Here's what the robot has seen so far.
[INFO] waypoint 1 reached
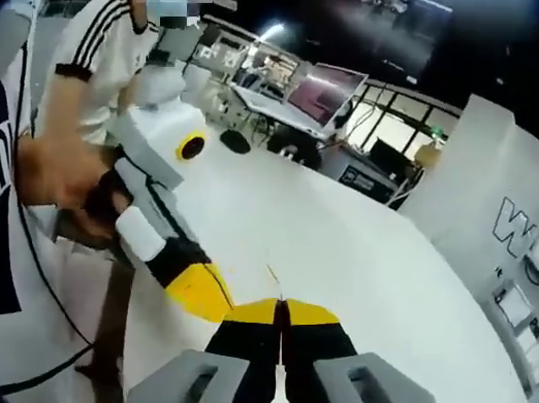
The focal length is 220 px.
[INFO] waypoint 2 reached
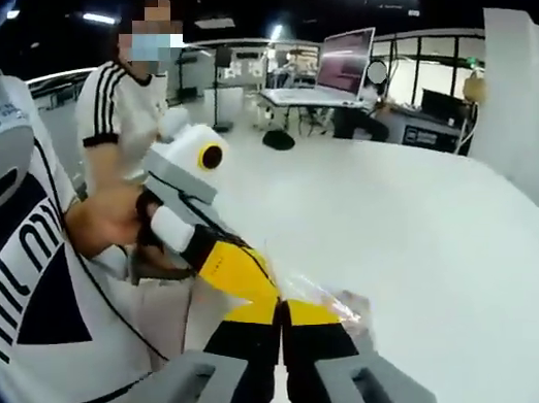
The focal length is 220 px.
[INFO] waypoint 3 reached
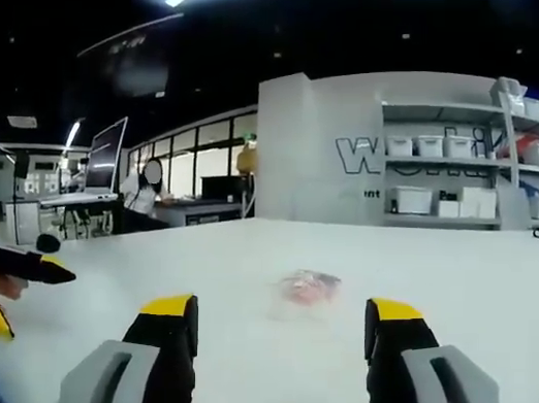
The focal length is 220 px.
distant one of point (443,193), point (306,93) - Point (306,93)
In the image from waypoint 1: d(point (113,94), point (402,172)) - 2.95 m
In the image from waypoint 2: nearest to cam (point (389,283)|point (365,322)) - Point (365,322)
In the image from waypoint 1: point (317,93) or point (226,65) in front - Point (317,93)
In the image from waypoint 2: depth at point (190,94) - 4.90 m
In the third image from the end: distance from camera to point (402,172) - 2.44 m
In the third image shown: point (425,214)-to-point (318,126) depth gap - 1.02 m
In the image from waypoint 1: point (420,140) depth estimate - 3.18 m
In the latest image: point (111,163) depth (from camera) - 0.54 m
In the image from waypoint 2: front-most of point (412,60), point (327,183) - Point (327,183)
